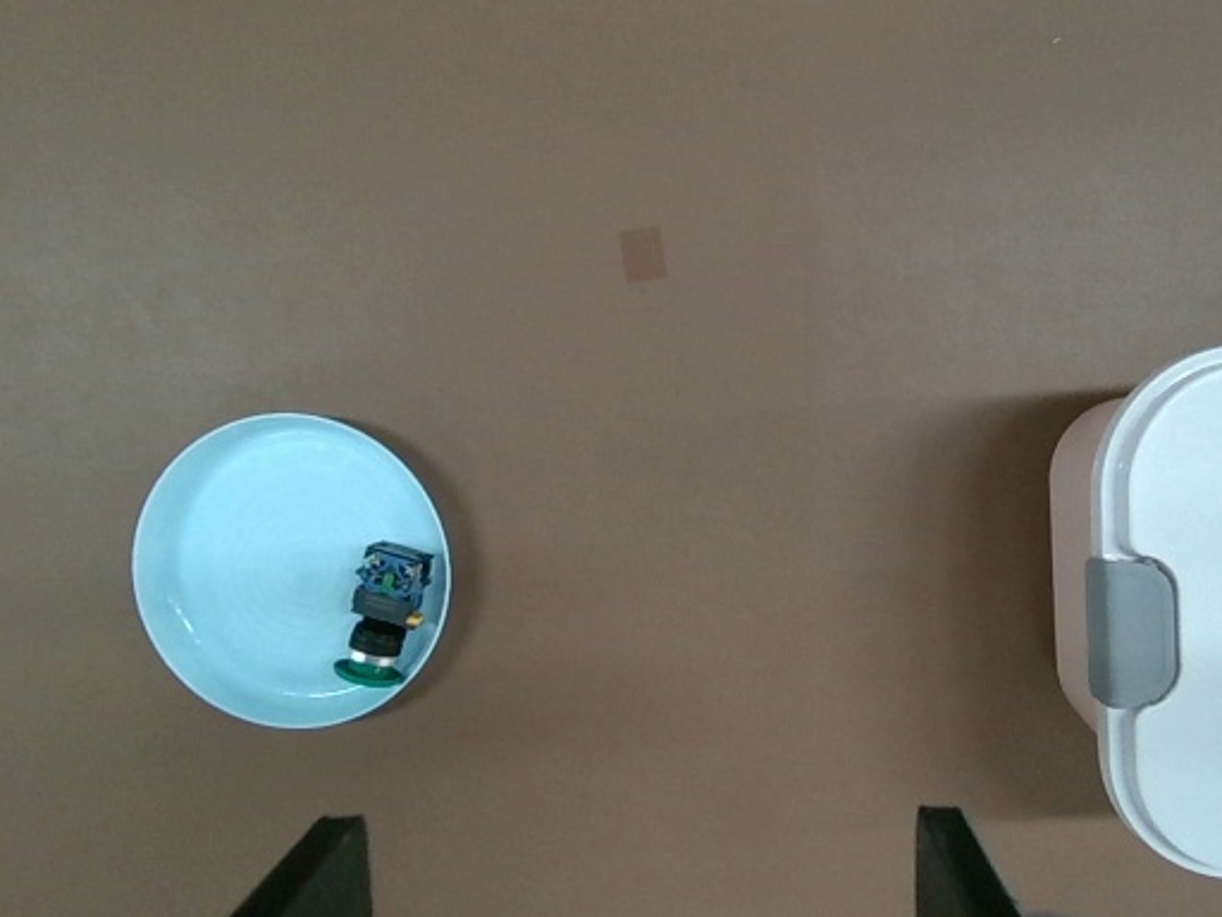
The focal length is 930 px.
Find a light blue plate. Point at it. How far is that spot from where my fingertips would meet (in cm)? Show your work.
Where the fingertips would meet: pixel (648, 828), depth ~ 16.4 cm
Light blue plate: pixel (261, 517), depth ~ 54.6 cm
Ahead = object depth - fingertip depth = 54.6 - 16.4 = 38.2 cm
Right of the fingertips ~ -25.4 cm
Down from the fingertips ~ -3.9 cm
Total distance = sqrt(ahead**2 + right**2 + down**2) = sqrt(38.2**2 + (-25.4)**2 + (-3.9)**2) = 46.0 cm
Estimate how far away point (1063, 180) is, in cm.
52.6
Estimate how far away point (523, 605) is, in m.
0.551
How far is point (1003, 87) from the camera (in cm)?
52.3
